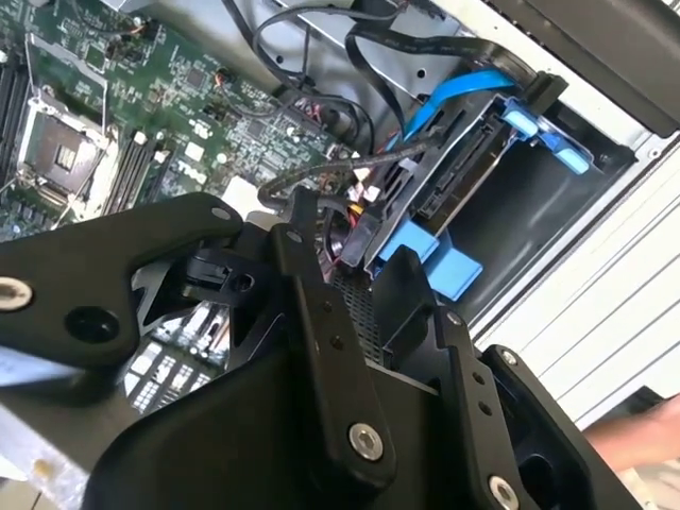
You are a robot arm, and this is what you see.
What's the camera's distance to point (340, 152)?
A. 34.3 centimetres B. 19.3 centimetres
A
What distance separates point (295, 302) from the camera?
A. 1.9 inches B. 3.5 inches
B
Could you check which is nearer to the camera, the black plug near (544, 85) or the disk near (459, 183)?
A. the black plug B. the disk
A
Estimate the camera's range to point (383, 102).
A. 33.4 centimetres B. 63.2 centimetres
A
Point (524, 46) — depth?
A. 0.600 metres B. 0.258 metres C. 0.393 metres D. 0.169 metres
D
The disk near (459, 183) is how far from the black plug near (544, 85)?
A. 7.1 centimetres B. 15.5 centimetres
A
